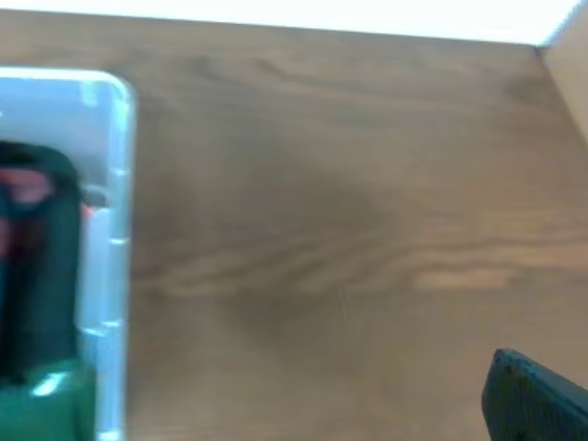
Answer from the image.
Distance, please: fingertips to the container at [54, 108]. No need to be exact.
13 inches
